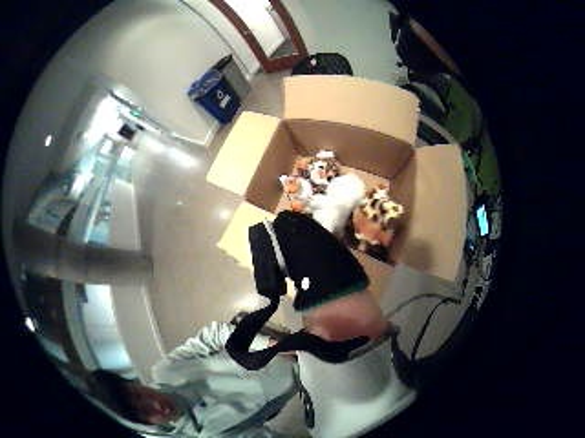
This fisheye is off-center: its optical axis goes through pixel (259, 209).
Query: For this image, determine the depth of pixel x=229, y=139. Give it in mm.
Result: 302 millimeters
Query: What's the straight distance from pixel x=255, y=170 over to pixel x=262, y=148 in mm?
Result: 51 millimeters
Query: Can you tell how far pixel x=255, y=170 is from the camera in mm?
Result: 276 millimeters
